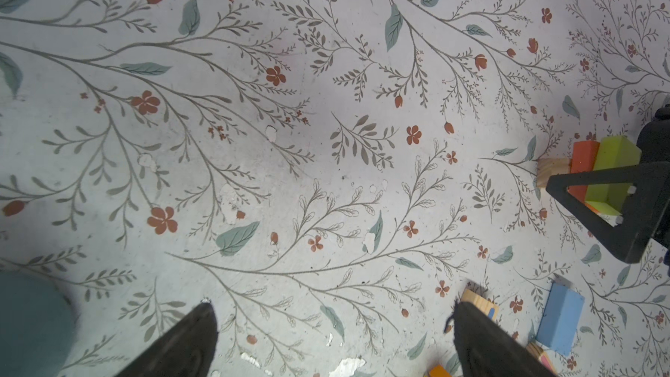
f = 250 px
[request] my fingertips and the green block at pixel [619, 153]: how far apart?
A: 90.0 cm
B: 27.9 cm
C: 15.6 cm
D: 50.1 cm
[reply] B: 27.9 cm
